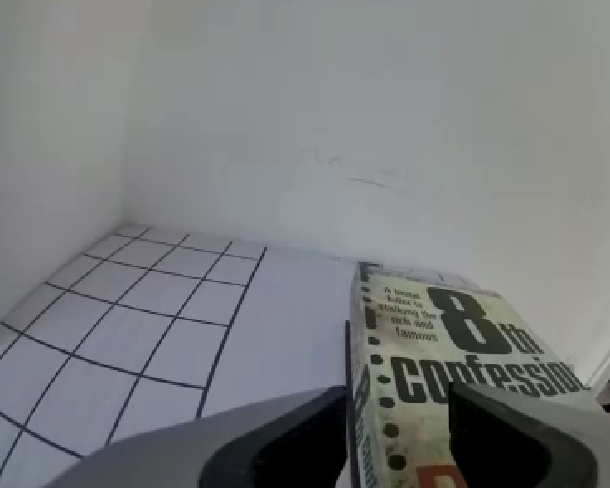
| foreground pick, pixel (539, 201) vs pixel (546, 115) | Pixel (546, 115). |
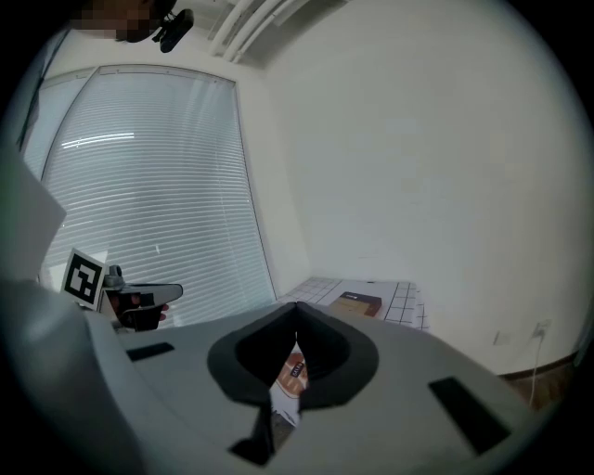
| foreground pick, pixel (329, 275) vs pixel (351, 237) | Pixel (351, 237). |
